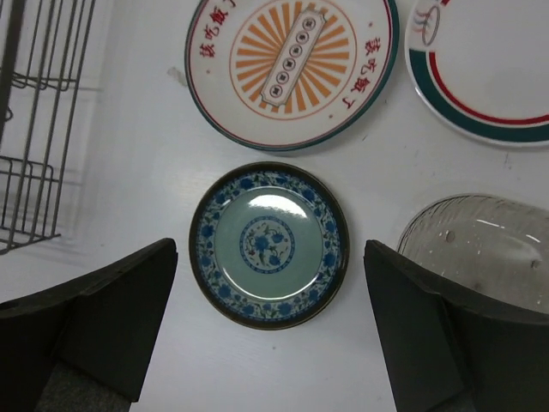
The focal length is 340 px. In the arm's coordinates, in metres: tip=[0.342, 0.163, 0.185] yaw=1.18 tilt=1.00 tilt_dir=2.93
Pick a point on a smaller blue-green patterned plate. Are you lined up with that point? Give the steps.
Smaller blue-green patterned plate: pixel (269, 235)
Spot straight below the gripper: (322, 242)
Error right in the picture ≈ -0.049 m
Error up in the picture ≈ 0.006 m
Picture right, in the arm's axes = (cos(yaw), sin(yaw)) = (cos(1.18), sin(1.18)) = (0.381, 0.925)
Picture up, in the arm's axes = (-sin(yaw), cos(yaw)) = (-0.925, 0.381)
Move = error right × picture right + error up × picture up = -0.049 × (0.381, 0.925) + 0.006 × (-0.925, 0.381) = (-0.024, -0.043) m
New position = tip + move = (0.342, 0.163) + (-0.024, -0.043) = (0.318, 0.120) m
Length of the move = √((-0.024)² + (-0.043)²) = 0.049 m
Lined up (within 0.02 m)? 0.049 ≥ 0.02, so no
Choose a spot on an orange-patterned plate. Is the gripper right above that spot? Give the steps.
Orange-patterned plate: pixel (285, 72)
Spot straight below the gripper: (322, 242)
Error right in the picture ≈ -0.034 m
Error up in the picture ≈ 0.162 m
Picture right, in the arm's axes = (cos(yaw), sin(yaw)) = (cos(1.18), sin(1.18)) = (0.381, 0.925)
Picture up, in the arm's axes = (-sin(yaw), cos(yaw)) = (-0.925, 0.381)
Move = error right × picture right + error up × picture up = -0.034 × (0.381, 0.925) + 0.162 × (-0.925, 0.381) = (-0.163, 0.030) m
New position = tip + move = (0.342, 0.163) + (-0.163, 0.030) = (0.179, 0.193) m
Length of the move = √((-0.163)² + 0.030²) = 0.166 m
Lined up (within 0.02 m)? 0.166 ≥ 0.02, so no
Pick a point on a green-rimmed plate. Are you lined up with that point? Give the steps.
Green-rimmed plate: pixel (477, 62)
Spot straight below the gripper: (322, 242)
Error right in the picture ≈ 0.134 m
Error up in the picture ≈ 0.153 m
Picture right, in the arm's axes = (cos(yaw), sin(yaw)) = (cos(1.18), sin(1.18)) = (0.381, 0.925)
Picture up, in the arm's axes = (-sin(yaw), cos(yaw)) = (-0.925, 0.381)
Move = error right × picture right + error up × picture up = 0.134 × (0.381, 0.925) + 0.153 × (-0.925, 0.381) = (-0.090, 0.182) m
New position = tip + move = (0.342, 0.163) + (-0.090, 0.182) = (0.252, 0.345) m
Length of the move = √((-0.090)² + 0.182²) = 0.203 m
Lined up (within 0.02 m)? 0.203 ≥ 0.02, so no
